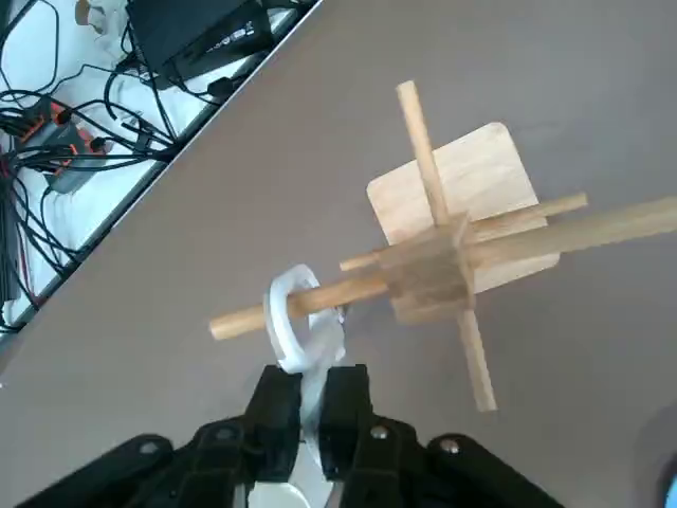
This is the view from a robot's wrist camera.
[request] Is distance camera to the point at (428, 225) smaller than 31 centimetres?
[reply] No
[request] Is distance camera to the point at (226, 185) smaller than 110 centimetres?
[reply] Yes
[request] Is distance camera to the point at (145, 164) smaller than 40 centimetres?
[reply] No
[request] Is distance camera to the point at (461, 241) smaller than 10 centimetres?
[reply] No
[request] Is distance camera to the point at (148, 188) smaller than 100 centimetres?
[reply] Yes
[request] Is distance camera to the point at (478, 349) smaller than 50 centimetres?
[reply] Yes
